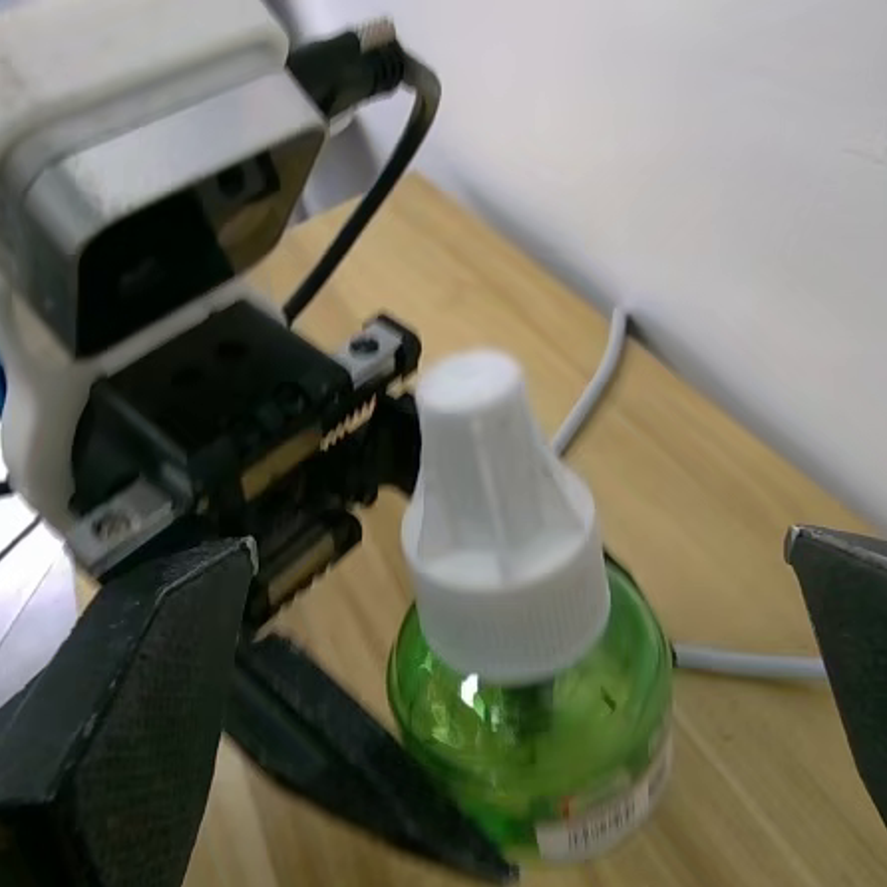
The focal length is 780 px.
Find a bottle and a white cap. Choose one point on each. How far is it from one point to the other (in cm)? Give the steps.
Bottle: pixel (530, 667), depth ≈ 11.7 cm
White cap: pixel (500, 532), depth ≈ 10.7 cm
Gap in the image plane ≈ 2.2 cm
Depth gap = 11.7 − 10.7 = 1.0 cm
Straight-line distance = √(gap in the image plane² + depth gap²) = √(2.2² + 1.0²) = 2.4 cm
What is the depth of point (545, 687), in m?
0.119
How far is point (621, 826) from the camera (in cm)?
12.7
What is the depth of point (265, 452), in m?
0.140
